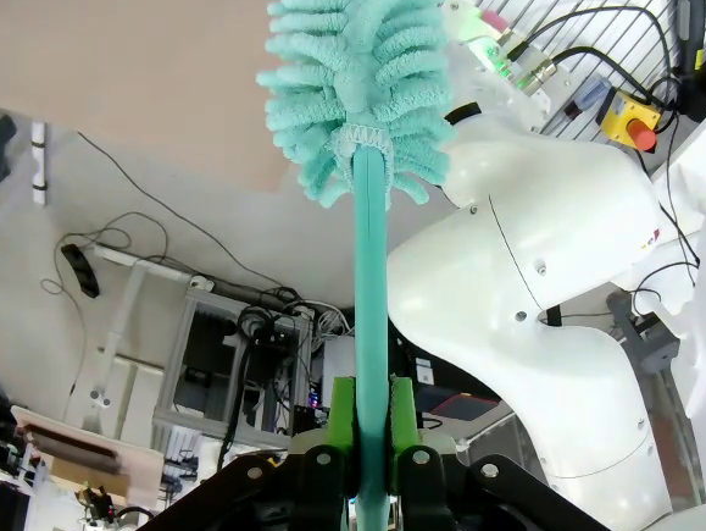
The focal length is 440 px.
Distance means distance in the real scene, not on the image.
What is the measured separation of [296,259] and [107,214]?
0.861 m

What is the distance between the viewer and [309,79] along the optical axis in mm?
133

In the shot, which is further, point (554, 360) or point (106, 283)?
point (106, 283)

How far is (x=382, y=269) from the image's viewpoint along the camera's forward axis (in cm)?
13.0

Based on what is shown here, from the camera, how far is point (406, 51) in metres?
0.133

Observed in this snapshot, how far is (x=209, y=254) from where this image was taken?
1884 mm

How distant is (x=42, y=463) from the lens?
4.140 metres

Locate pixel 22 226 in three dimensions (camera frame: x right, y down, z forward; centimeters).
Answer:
(-161.2, -20.3, 172.9)

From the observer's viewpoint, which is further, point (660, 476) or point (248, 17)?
point (248, 17)

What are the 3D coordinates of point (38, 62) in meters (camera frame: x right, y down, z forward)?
(-0.386, -0.250, 0.403)

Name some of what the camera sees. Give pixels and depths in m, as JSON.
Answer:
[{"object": "table", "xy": [117, 65], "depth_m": 0.424}, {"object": "duster", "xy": [371, 259], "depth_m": 0.129}]

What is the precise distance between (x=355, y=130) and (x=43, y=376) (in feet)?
12.579

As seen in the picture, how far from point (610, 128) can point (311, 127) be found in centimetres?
63.1

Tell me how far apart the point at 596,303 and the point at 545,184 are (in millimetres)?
2223

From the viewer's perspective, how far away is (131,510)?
135.4 cm

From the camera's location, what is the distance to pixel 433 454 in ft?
0.341

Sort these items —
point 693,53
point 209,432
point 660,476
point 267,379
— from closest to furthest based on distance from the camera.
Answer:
point 660,476
point 693,53
point 209,432
point 267,379

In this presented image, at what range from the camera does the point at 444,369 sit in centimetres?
184.8
